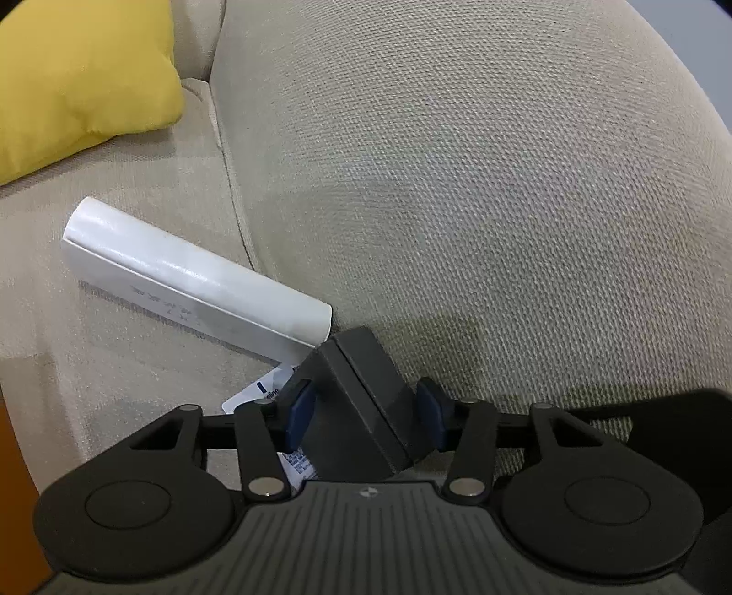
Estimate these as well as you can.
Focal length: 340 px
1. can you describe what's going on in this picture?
a black gripper is reaching down over a beige fabric sofa, with a dark box between its fingers. a long white box lies next to it, and part of a yellow cushion shows in the top left corner. there's also a bit of something orange at the left edge.
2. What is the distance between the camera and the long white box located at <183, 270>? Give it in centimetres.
around 12.6 centimetres
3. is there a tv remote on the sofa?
no, there's no remote in view.
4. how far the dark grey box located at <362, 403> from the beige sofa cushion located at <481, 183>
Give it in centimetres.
around 9.3 centimetres
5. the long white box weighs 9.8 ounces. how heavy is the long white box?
it weighs 9.8 ounces.
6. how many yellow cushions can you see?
just one
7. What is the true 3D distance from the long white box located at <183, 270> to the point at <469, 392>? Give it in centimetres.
around 12.7 centimetres
